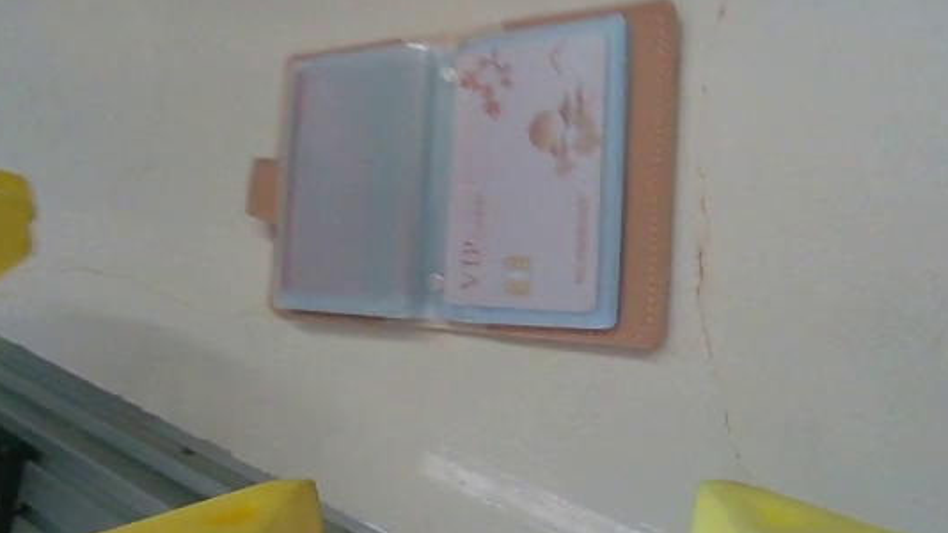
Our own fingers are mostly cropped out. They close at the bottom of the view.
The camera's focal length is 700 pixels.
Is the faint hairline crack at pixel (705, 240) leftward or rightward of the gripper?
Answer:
Right
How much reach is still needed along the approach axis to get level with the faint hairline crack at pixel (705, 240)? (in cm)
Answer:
About 11.6 centimetres
